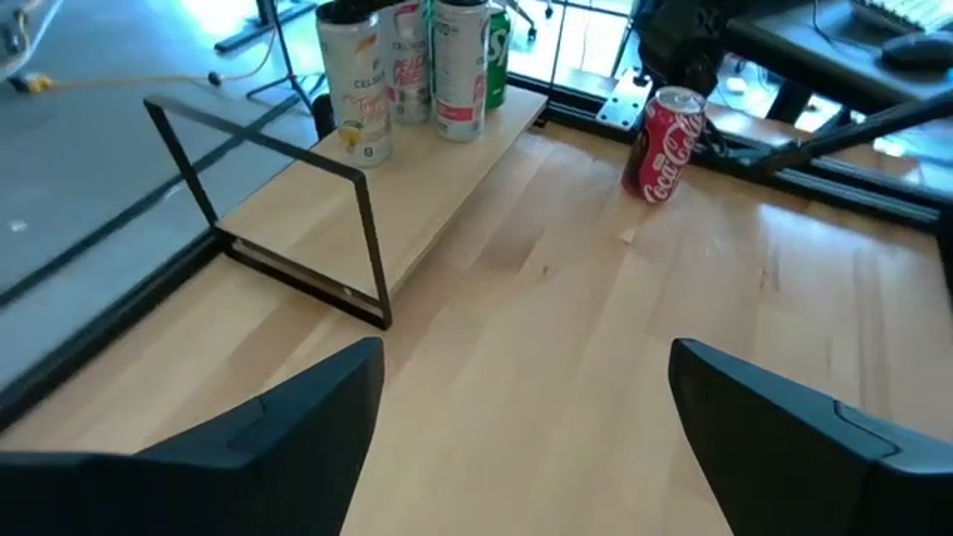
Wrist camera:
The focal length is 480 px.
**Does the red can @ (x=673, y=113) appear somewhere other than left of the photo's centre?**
yes

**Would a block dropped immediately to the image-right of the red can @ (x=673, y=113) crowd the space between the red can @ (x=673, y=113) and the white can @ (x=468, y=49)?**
no

